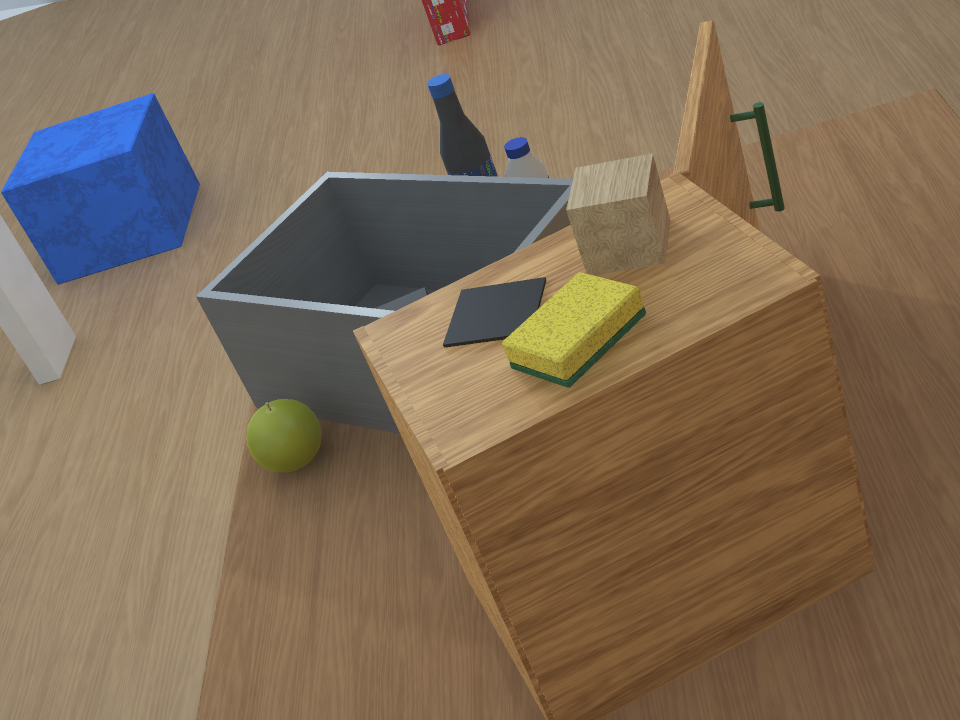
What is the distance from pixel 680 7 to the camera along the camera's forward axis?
3.650 m

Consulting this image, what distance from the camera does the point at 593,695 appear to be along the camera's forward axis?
101.8 centimetres

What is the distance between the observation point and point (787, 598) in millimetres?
1045

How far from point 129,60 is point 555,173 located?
7.900 feet

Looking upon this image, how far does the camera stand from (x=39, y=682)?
2242 millimetres

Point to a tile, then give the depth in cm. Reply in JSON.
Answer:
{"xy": [493, 311], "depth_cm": 98.8}

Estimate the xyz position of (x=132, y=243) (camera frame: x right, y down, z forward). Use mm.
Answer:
(-931, -312, 3423)

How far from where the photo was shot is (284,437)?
1.379m

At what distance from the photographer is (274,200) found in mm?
3485

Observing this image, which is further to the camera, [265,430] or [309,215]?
[309,215]

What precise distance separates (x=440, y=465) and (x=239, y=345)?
66.7cm

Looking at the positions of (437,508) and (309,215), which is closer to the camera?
(437,508)

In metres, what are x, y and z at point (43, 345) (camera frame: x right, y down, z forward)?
(-1.037, -0.034, 3.034)

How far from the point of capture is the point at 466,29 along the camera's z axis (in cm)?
396.5

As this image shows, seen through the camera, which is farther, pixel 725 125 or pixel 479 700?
pixel 725 125

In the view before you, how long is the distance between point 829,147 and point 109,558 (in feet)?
5.160

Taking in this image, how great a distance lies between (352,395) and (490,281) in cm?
43.1

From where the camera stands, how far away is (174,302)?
10.500 feet
